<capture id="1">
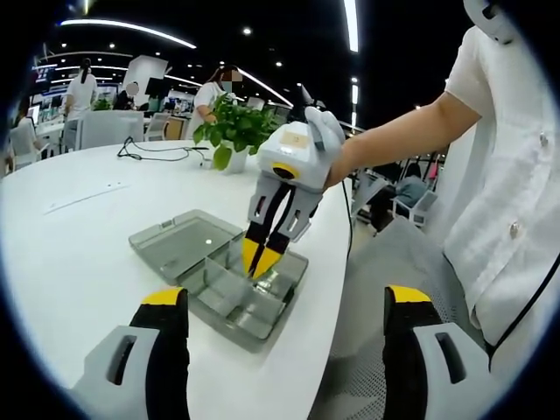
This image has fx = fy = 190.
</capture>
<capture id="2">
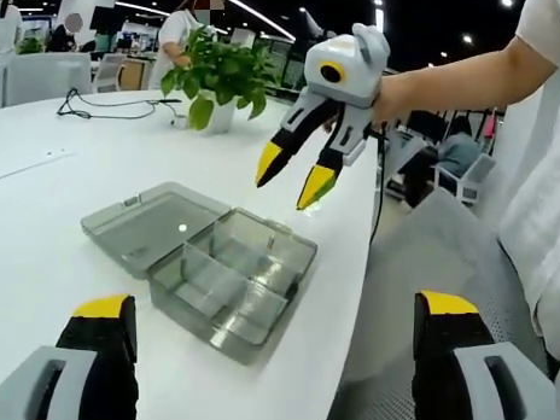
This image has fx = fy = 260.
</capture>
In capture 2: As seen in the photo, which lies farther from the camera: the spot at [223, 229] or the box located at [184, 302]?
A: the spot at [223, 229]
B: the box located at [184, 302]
A

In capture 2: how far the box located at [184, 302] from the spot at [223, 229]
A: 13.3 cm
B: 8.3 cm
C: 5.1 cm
A

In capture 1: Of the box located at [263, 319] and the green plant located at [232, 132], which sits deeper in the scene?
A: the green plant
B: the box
A

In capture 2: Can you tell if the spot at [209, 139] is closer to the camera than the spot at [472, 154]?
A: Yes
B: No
A

